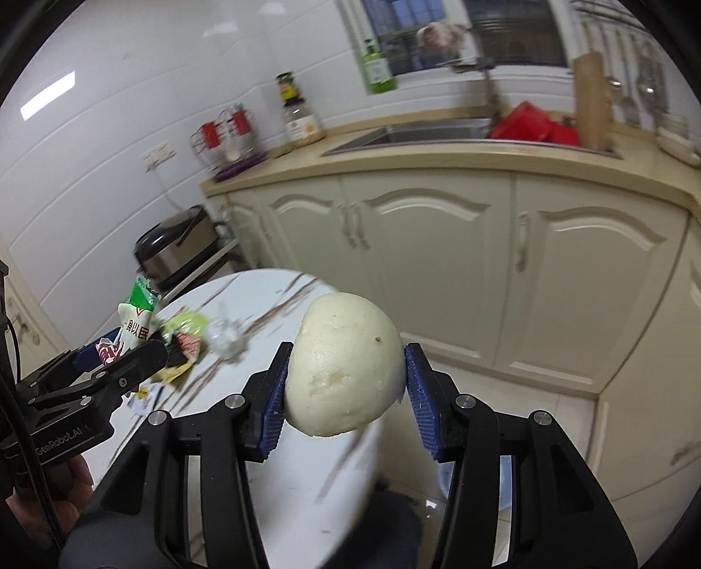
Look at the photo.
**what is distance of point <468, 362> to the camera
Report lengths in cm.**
88.2 cm

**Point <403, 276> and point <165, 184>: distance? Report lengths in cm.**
114.9 cm

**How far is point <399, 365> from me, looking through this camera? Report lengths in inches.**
4.0 in

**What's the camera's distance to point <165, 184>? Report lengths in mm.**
1014 mm

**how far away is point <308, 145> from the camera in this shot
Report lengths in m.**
1.132 m

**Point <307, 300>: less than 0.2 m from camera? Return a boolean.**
false

